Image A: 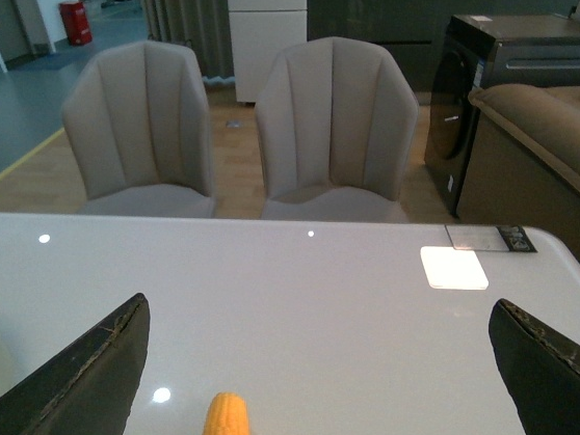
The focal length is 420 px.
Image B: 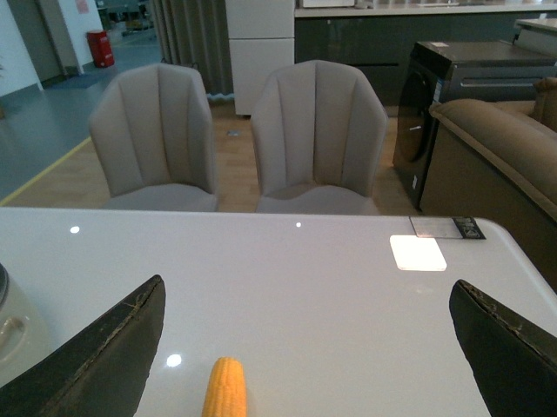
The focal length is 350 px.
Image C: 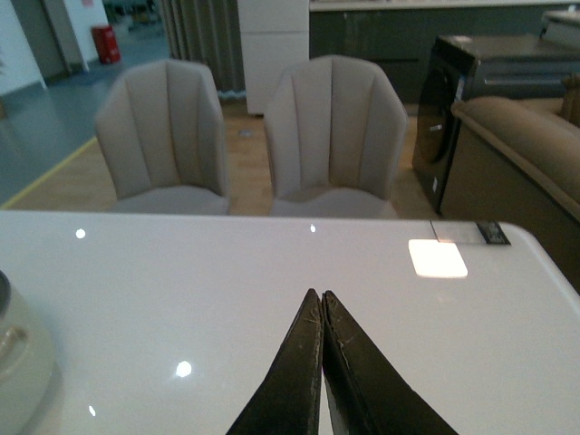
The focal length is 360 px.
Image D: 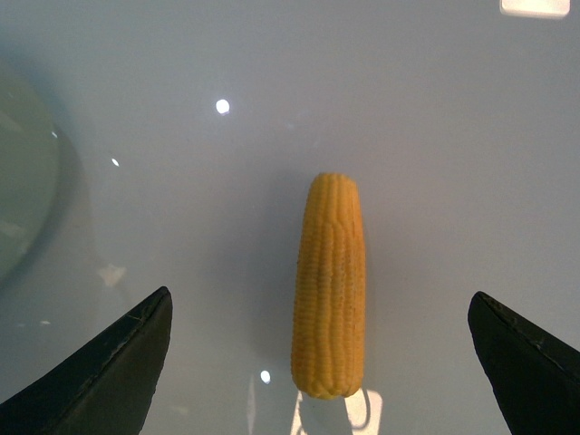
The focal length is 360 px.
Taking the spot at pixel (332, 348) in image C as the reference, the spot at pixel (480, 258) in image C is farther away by 58.1 centimeters.
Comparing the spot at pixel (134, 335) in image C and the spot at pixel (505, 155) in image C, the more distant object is the spot at pixel (505, 155) in image C.
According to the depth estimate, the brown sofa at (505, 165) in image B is 119.6 centimeters from the camera.
